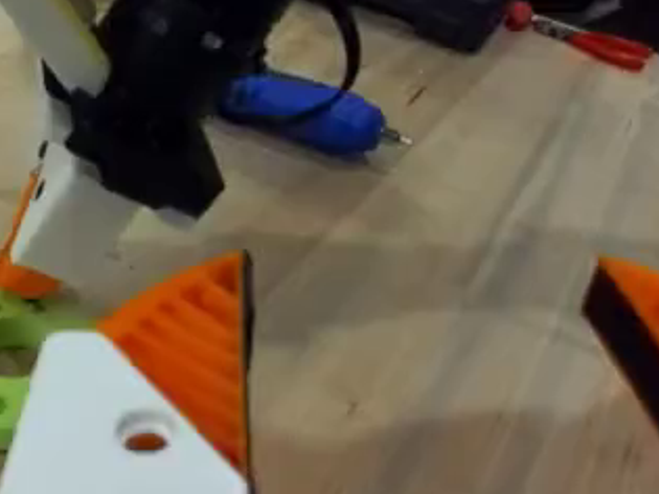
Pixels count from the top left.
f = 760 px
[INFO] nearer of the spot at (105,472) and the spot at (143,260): The spot at (105,472)
